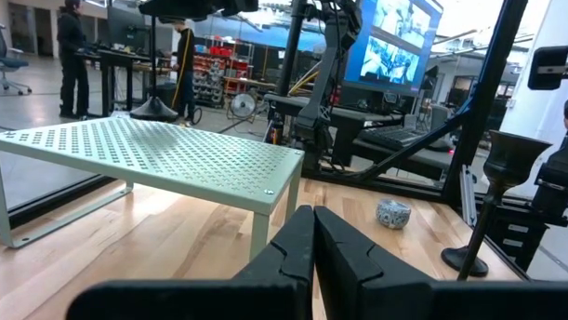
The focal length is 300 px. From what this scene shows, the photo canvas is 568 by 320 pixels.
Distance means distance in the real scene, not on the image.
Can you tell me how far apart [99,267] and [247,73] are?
12.388ft

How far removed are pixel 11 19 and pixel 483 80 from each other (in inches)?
218.24

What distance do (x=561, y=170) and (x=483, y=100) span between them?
0.22 meters

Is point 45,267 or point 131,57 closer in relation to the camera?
point 45,267

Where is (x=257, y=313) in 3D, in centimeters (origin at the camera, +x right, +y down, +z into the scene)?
(-0.3, 1.8, 3.6)

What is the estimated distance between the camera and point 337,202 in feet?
2.23

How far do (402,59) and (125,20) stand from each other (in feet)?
9.48

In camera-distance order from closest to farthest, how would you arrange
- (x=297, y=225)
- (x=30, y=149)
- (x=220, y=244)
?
(x=297, y=225)
(x=30, y=149)
(x=220, y=244)

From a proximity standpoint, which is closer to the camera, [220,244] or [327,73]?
[220,244]

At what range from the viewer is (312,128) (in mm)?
749

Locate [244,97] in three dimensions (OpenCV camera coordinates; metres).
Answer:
(-0.501, -0.788, 3.810)

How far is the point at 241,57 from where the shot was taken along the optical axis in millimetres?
3904

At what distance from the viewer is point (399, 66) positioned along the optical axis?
44.93 inches

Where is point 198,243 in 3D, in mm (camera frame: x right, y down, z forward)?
(-125, 121, 436)

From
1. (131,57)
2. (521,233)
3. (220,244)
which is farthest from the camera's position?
(131,57)

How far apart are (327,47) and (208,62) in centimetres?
352.3

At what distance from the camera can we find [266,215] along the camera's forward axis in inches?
10.99

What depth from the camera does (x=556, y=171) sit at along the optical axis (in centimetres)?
66.1

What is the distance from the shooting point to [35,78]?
3999 millimetres

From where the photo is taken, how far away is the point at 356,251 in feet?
0.23

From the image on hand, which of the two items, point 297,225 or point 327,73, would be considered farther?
point 327,73

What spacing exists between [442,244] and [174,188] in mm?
515

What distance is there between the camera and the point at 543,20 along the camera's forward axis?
2443 millimetres
